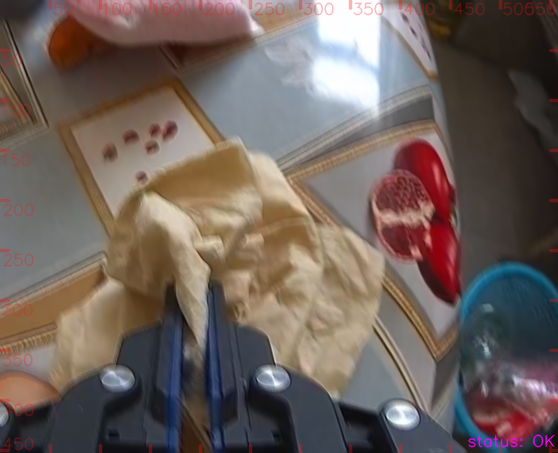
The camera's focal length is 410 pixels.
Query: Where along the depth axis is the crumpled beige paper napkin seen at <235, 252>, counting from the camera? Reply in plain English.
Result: I'd estimate 11.9 cm.
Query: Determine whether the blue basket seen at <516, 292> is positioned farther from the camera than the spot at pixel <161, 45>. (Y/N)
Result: Y
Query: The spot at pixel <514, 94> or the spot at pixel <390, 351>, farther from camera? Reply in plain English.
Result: The spot at pixel <514, 94>, by depth.
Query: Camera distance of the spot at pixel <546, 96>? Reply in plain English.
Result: Somewhere near 93.2 cm.
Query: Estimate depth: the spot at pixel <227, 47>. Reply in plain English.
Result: Estimated at 21.5 cm.
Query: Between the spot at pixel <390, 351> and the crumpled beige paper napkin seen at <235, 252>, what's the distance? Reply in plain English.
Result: Best guess: 8.2 cm.
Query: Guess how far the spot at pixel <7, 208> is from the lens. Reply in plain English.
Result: The spot at pixel <7, 208> sits about 15.5 cm away.
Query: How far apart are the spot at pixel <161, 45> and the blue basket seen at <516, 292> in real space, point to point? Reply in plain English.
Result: ~57.5 cm
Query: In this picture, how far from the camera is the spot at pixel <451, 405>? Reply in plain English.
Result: Estimated at 16.5 cm.
